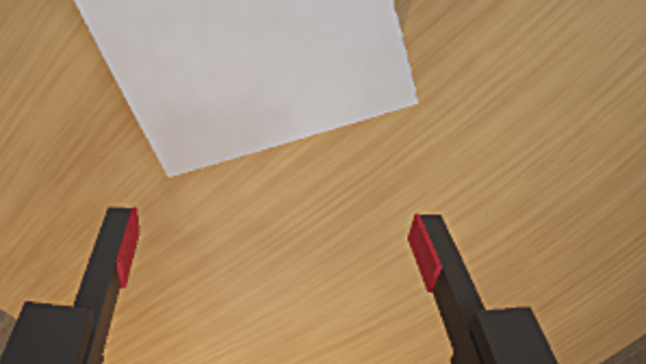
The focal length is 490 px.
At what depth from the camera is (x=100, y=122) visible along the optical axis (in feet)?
0.98

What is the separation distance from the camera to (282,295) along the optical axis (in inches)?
16.12

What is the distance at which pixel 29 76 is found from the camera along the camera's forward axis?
0.897 feet

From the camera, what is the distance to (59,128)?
11.75 inches

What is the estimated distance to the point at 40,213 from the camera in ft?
1.12

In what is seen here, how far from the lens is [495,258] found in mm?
406

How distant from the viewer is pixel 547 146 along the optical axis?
0.34 metres

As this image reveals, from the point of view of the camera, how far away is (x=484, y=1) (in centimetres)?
27.6

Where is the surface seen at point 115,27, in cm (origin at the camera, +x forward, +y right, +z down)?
(20.7, -9.6, -7.4)

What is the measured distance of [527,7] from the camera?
28.0 centimetres
